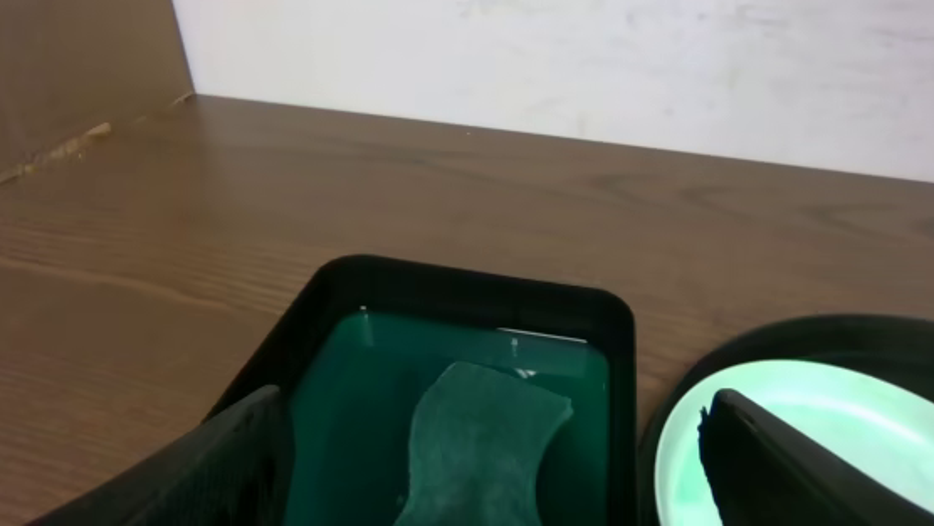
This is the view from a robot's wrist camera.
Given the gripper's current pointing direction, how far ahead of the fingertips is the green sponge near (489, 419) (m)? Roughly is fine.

0.12 m

